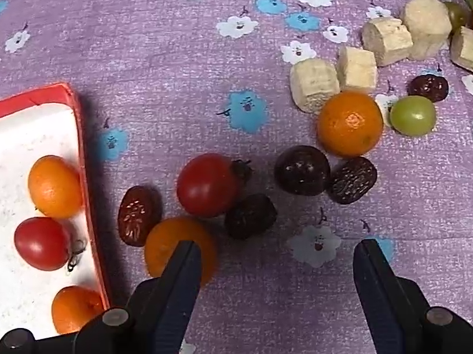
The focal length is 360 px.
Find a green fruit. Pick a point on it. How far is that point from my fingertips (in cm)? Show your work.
Where the fingertips would meet: pixel (275, 249), depth ≈ 13.1 cm
Green fruit: pixel (411, 113), depth ≈ 18.9 cm
Ahead = object depth - fingertip depth = 18.9 - 13.1 = 5.8 cm
Right of the fingertips ≈ 7.6 cm
Down from the fingertips ≈ -5.9 cm
Distance = √(ahead² + right² + down²) = √(5.8² + 7.6² + (-5.9)²) = 11.2 cm
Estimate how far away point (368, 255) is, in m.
0.102
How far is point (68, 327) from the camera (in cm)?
13.6
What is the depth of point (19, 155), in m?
0.190
